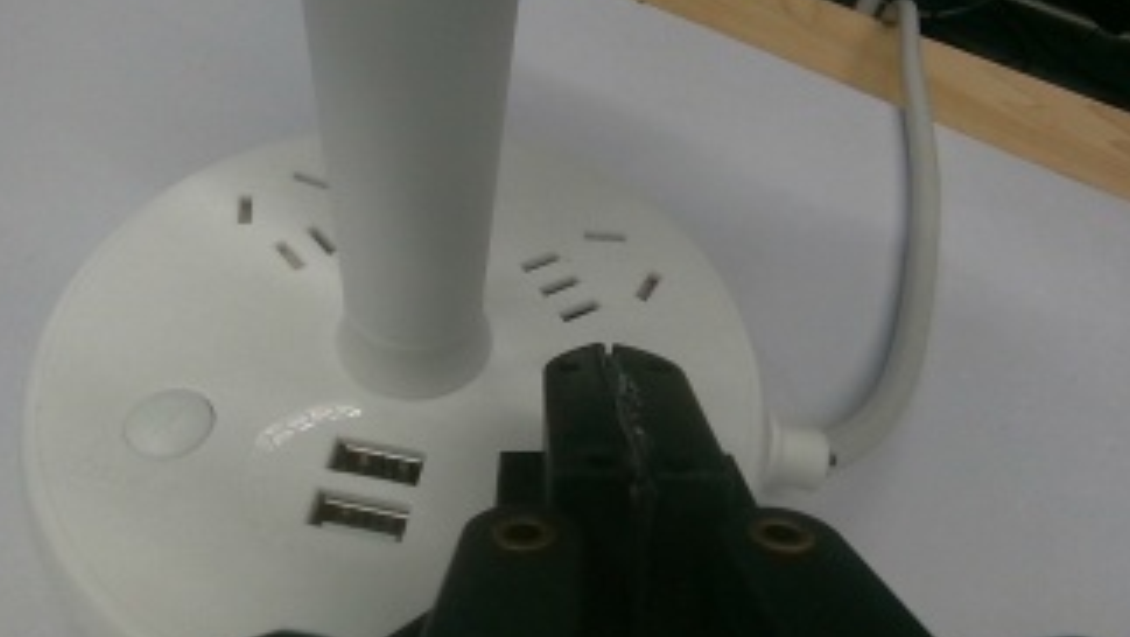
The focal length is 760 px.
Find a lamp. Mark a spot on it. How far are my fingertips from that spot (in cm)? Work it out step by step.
Where the fingertips would meet: at (590, 421), depth ≈ 11.2 cm
Lamp: at (190, 432), depth ≈ 10.8 cm
Ahead = object depth - fingertip depth = 10.8 - 11.2 = -0.4 cm
Right of the fingertips ≈ -5.7 cm
Down from the fingertips ≈ 0.1 cm
Total distance = √(ahead² + right² + down²) = √((-0.4)² + (-5.7)² + 0.1²) = 5.7 cm
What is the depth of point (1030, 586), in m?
0.14
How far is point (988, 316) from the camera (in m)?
0.18
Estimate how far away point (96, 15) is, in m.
0.22
